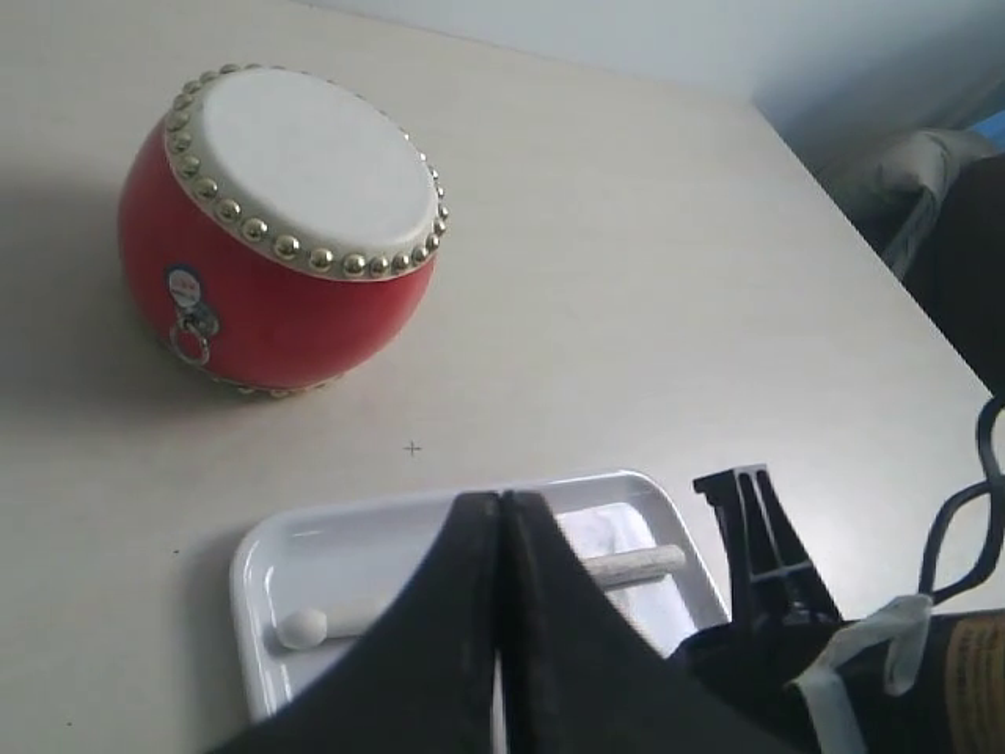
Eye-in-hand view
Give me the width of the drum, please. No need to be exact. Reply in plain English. The drum is roughly 13 centimeters across.
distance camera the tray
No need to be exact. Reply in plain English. The distance between the lens and the tray is 34 centimeters.
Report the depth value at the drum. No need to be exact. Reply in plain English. The drum has a depth from the camera of 30 centimeters.
